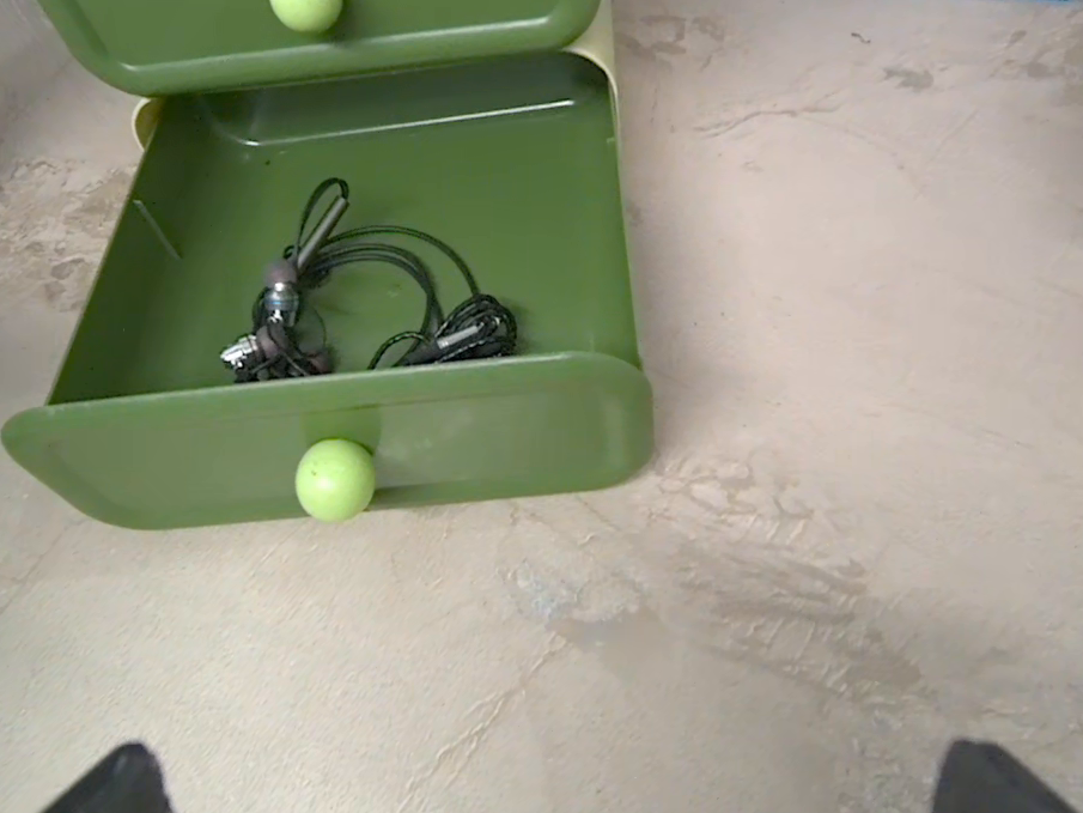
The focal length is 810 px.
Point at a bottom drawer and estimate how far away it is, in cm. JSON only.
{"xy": [475, 155], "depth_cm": 39.1}
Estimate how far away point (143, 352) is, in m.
0.321
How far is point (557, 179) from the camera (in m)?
0.375
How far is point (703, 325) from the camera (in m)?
0.319
